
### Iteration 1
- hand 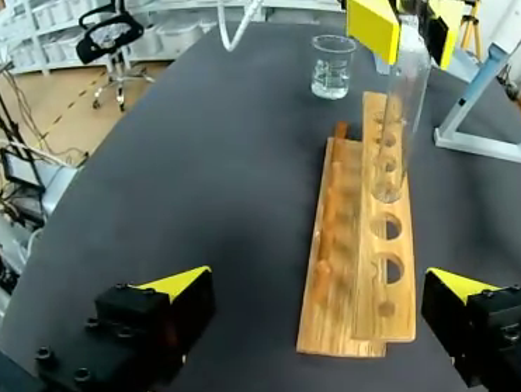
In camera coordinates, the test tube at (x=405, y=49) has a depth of 4.1 inches.

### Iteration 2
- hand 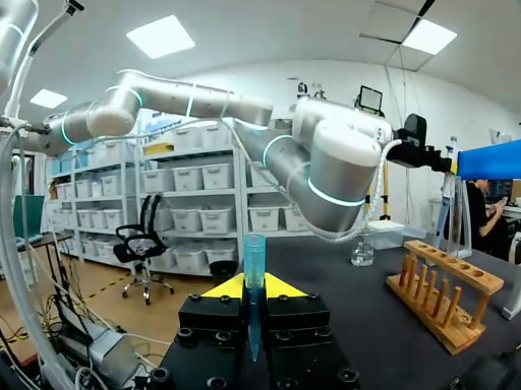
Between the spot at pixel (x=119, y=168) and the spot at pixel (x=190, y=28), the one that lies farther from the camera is the spot at pixel (x=119, y=168).
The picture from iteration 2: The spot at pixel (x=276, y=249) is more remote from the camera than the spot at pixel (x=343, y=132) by 16.2 inches.
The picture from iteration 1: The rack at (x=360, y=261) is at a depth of 6.5 inches.

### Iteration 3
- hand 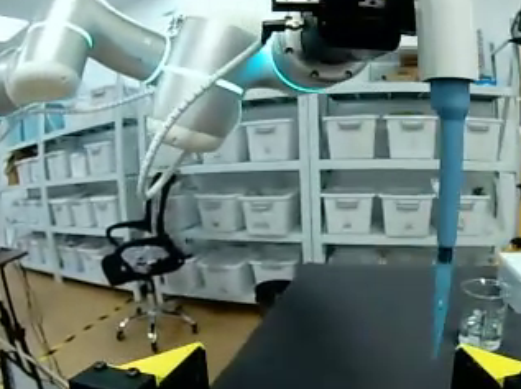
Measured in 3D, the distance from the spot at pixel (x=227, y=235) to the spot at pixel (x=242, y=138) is 23.3 inches.

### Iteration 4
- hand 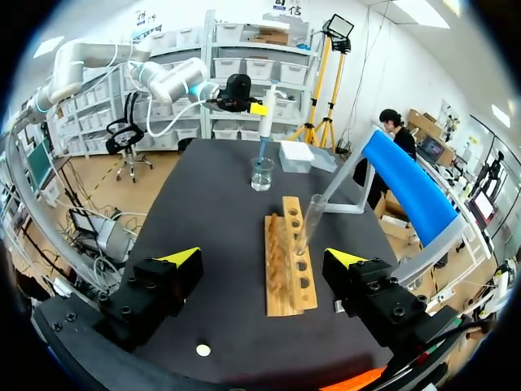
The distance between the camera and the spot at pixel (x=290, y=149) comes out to 24.0 inches.
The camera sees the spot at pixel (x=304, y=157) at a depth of 22.6 inches.
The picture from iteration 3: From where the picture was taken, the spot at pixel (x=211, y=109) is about 14.7 inches away.
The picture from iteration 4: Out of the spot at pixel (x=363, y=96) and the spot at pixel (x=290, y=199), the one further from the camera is the spot at pixel (x=363, y=96).
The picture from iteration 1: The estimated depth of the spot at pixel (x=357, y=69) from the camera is 19.0 inches.
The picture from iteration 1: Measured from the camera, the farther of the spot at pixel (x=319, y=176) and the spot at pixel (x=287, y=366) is the spot at pixel (x=319, y=176).
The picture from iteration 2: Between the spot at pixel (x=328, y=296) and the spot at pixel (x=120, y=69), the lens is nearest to the spot at pixel (x=328, y=296).
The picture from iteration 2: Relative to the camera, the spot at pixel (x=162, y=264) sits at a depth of 83.4 inches.
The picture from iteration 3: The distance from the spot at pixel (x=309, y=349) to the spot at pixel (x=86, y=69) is 146.6 inches.
